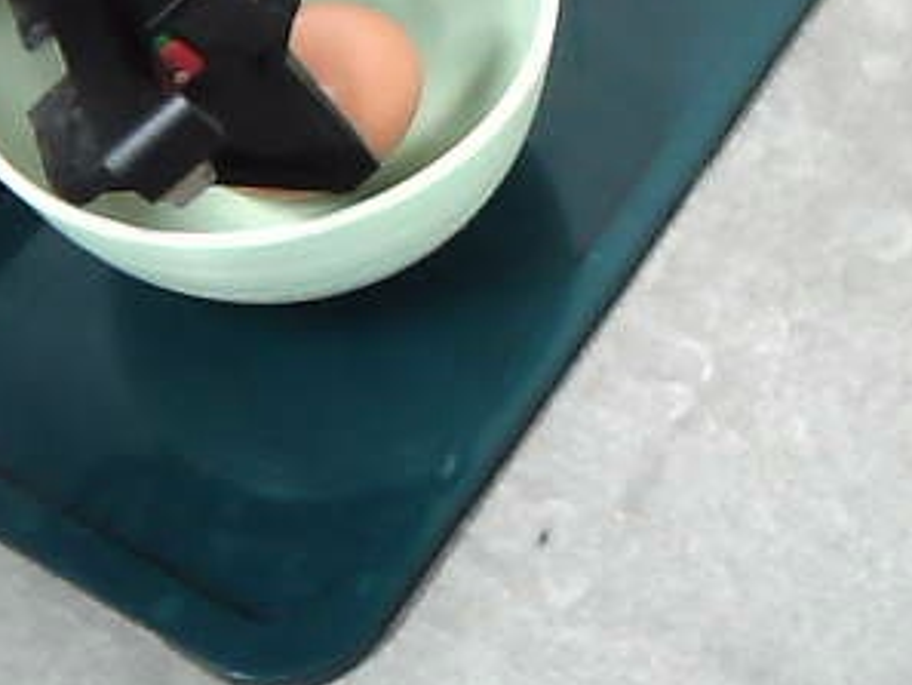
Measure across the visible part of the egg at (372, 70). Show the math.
Actual size: about 3.3 cm
Endpoints: (319, 5), (410, 117)
Size in the image = sqrt((410 - 319)^2 + (117 - 5)^2) = 144 px
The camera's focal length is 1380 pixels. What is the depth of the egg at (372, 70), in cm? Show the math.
Distance = focal length * actual size / size in the image = 1380 * 3.3 / 144 = 31.6 cm
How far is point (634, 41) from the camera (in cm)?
37.5
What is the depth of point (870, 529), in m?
0.31
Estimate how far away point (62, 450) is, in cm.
32.0
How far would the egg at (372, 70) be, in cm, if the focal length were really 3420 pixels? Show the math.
Distance = focal length * actual size / size in the image = 3420 * 3.3 / 144 = 78.4 cm
